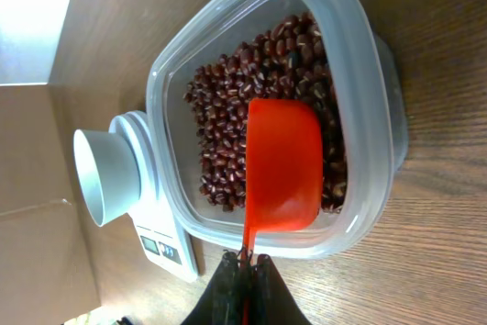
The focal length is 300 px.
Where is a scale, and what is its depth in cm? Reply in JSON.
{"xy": [164, 238], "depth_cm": 38.2}
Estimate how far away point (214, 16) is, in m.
0.135
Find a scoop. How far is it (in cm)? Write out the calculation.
Position in the image: (284, 138)
Endpoints: (281, 230), (287, 100)
Size in pixels = sqrt((287 - 281)^2 + (230 - 100)^2) = 130 px
Actual size: about 5.0 cm
Distance from the camera = focal length * actual size / size in pixels = 300 * 5.0 / 130 = 11.5 cm
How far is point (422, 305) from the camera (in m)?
0.162
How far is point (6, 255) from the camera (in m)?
0.926
